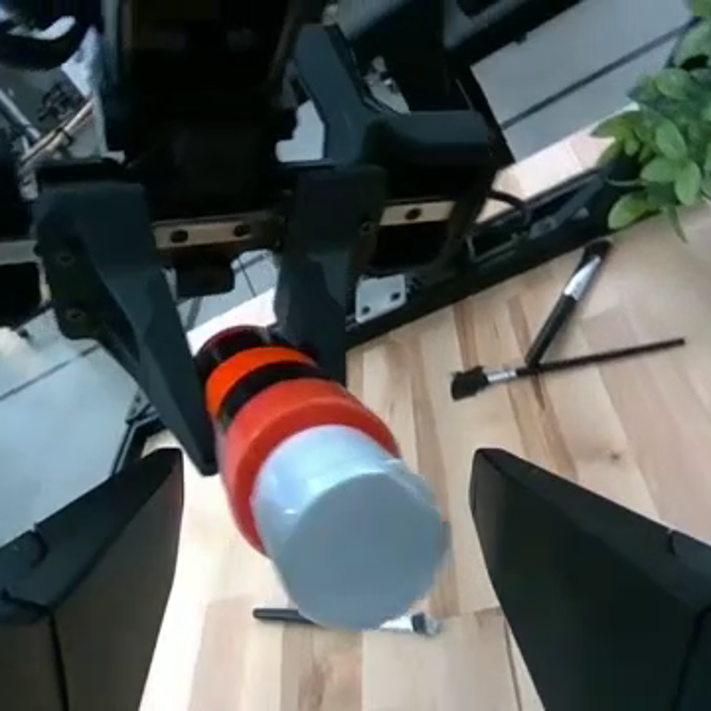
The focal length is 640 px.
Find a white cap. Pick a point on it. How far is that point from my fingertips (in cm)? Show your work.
Where the fingertips would meet: at (331, 473), depth: about 11.0 cm
White cap: at (348, 516), depth: about 9.1 cm
Forward = object depth - fingertip depth = 9.1 - 11.0 = -1.9 cm
Right of the fingertips: about 0.1 cm
Down from the fingertips: about 0.3 cm
Total distance = sqrt(forward^2 + right^2 + down^2) = sqrt((-1.9)^2 + 0.1^2 + 0.3^2) = 1.9 cm
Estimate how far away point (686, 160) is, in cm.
35.7
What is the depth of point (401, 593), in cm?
9.6
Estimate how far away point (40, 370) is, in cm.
392.6
